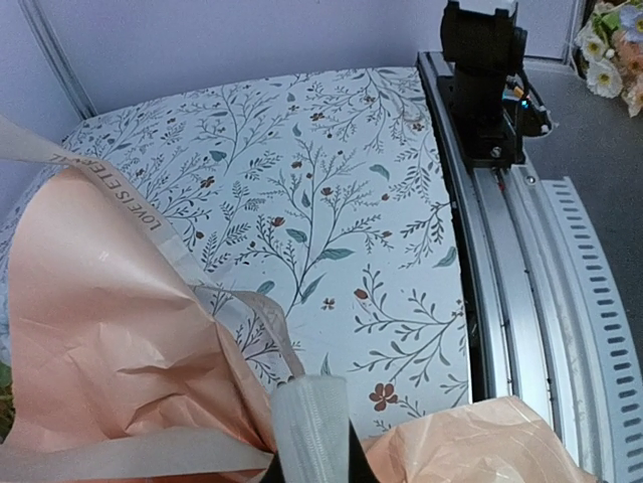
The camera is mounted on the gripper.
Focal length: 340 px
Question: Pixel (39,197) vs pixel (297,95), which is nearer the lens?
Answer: pixel (39,197)

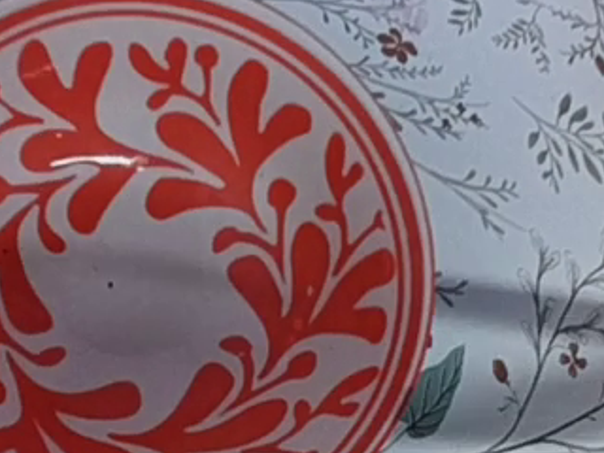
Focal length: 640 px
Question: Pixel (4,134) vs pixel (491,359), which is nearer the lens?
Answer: pixel (4,134)

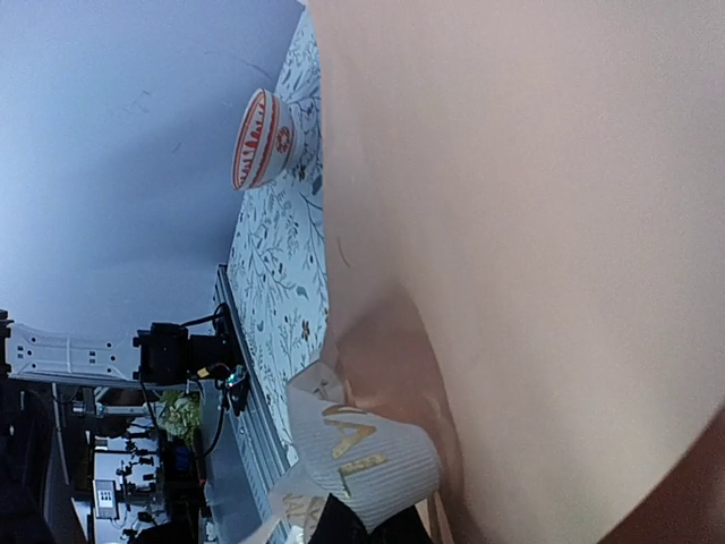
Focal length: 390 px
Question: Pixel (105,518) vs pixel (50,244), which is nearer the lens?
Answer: pixel (50,244)

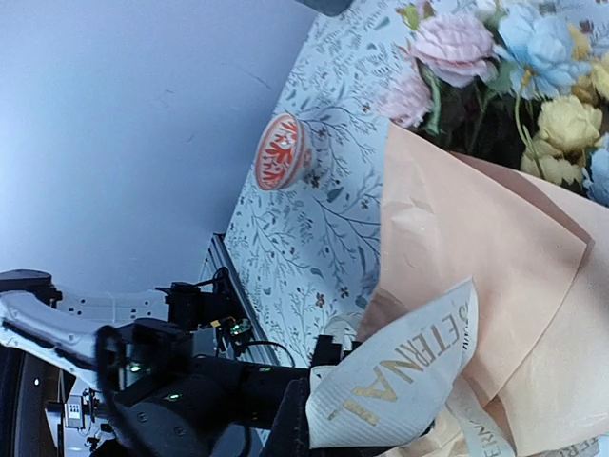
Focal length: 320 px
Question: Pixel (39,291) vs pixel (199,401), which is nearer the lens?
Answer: pixel (199,401)

